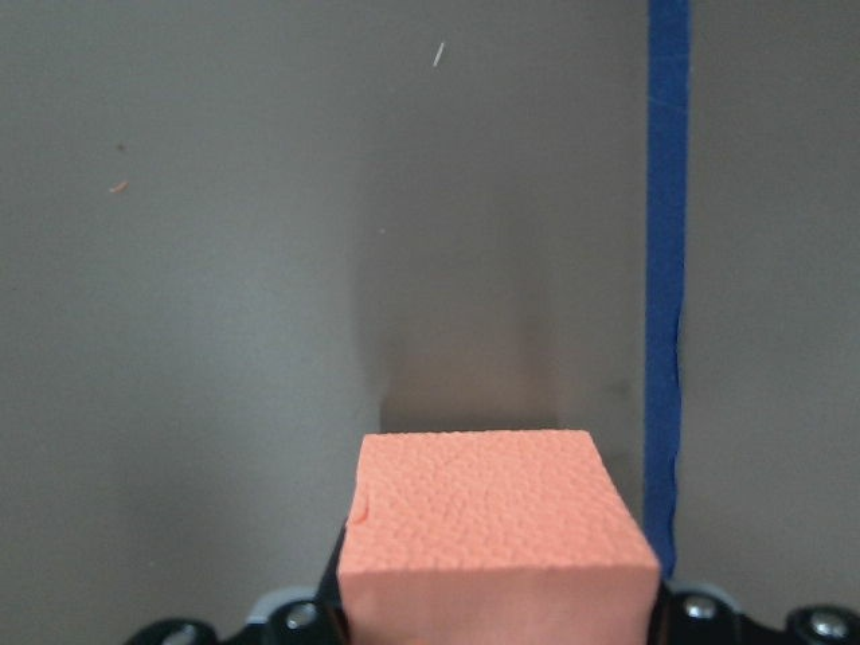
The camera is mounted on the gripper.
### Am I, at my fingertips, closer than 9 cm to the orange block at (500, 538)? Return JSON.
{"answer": true}

